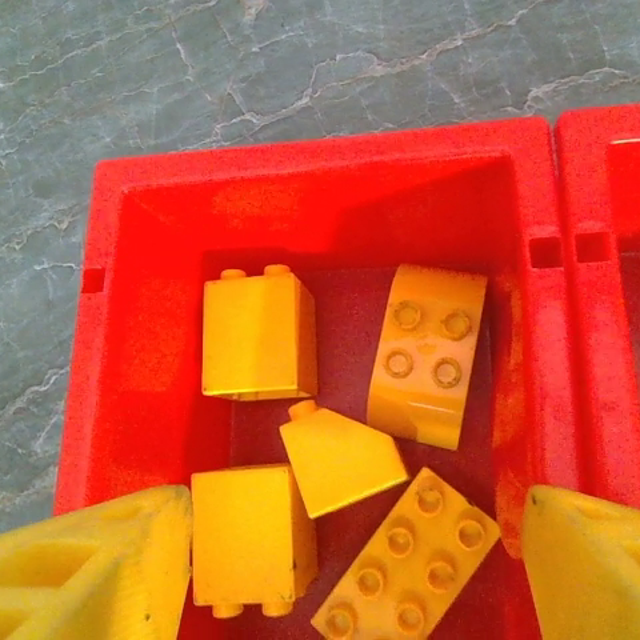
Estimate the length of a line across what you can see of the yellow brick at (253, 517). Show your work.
Physical span ≈ 3.9 cm
Edges: (252, 467), (256, 603)
Span in pixels = √((256 - 252)² + (603 - 467)²) = 136 px
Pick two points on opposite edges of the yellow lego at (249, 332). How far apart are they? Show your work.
Physical span ≈ 3.8 cm
Edges: (203, 332), (314, 332)
Span in pixels = 314 - 203 = 111 px
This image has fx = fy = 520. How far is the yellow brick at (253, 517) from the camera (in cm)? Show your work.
Distance from the camera = focal length × physical span / span in pixels = 520 × 3.9 / 136 = 14.9 cm
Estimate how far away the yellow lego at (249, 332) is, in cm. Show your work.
Distance from the camera = focal length × physical span / span in pixels = 520 × 3.8 / 111 = 17.8 cm
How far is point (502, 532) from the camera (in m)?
0.162
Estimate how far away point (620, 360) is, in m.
0.107
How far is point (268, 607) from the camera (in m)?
0.153
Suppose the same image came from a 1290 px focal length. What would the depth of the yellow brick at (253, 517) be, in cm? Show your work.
Distance from the camera = focal length × physical span / span in pixels = 1290 × 3.9 / 136 = 37.0 cm
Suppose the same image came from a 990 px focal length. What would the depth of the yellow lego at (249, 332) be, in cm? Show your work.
Distance from the camera = focal length × physical span / span in pixels = 990 × 3.8 / 111 = 33.9 cm
